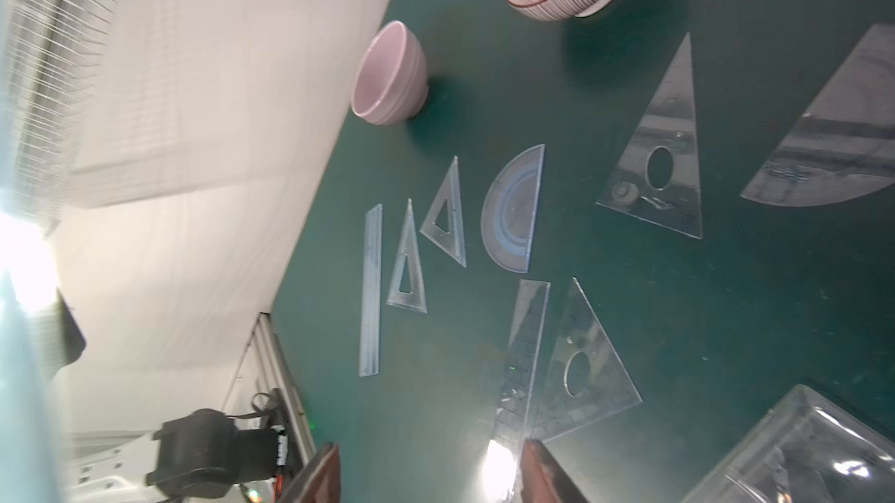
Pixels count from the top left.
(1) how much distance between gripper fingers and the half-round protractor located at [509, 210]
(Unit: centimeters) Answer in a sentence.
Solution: Distance from the claw tips to the half-round protractor located at [509, 210] is estimated at 24.3 cm.
